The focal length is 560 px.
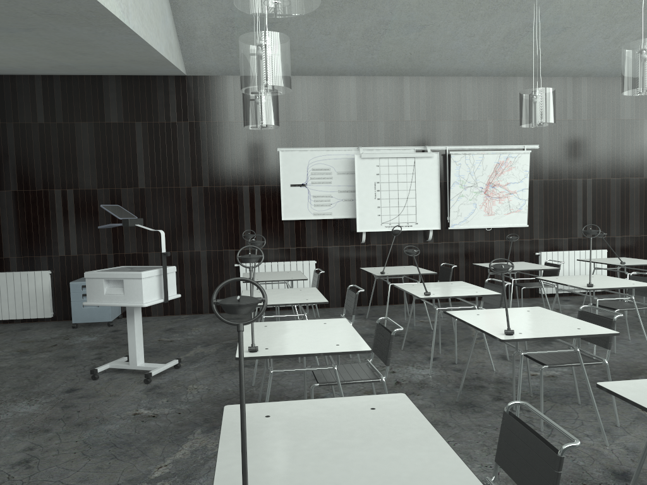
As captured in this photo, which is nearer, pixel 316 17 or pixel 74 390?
pixel 74 390

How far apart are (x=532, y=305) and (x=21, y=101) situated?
7359 mm

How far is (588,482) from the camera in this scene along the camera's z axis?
280 cm

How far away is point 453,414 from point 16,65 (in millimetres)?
5820

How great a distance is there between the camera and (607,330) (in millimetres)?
3193

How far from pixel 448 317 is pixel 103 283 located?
422 cm

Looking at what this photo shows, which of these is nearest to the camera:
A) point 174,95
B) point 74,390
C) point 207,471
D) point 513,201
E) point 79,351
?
point 207,471

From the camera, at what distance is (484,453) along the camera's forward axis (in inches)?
124

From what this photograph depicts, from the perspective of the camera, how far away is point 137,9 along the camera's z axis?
167 inches

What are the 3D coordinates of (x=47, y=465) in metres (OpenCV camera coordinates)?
(-1.55, 1.25, 3.16)

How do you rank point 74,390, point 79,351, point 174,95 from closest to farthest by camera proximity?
point 74,390 < point 79,351 < point 174,95

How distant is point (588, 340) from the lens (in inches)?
143

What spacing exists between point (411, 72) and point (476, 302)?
167 inches

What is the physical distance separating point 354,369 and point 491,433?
925 millimetres

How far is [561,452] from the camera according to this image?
5.26 feet

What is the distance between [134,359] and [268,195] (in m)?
3.46

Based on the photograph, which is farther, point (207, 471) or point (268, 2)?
point (207, 471)

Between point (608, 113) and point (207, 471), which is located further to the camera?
point (608, 113)

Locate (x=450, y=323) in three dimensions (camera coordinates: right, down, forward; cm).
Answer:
(152, 96, 671)

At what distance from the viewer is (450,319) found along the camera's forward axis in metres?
6.94

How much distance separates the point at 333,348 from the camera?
2957mm

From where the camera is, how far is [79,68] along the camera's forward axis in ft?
21.6

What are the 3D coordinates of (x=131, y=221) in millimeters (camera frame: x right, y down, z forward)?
(-1614, -172, 4701)
